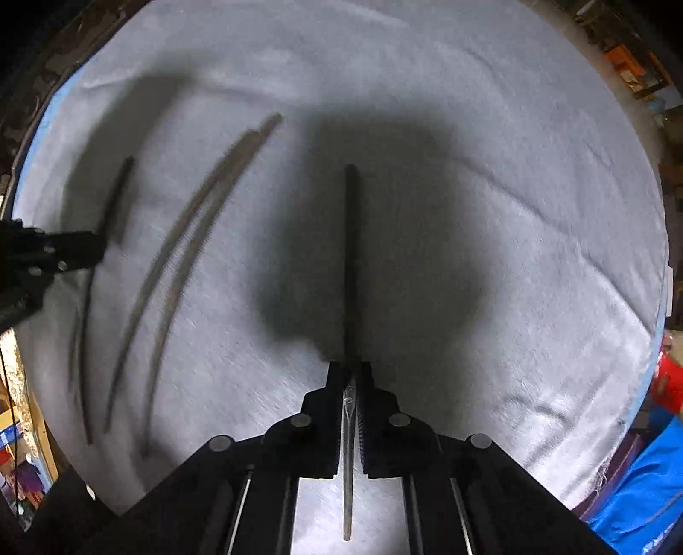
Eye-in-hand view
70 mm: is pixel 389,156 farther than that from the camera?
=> yes
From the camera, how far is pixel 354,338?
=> Somewhere near 126 mm.
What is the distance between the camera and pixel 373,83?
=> It's about 113 mm away.
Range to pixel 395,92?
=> Roughly 114 mm from the viewpoint.
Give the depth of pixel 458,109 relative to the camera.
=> About 116 mm.
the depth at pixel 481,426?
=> I'd estimate 133 mm.
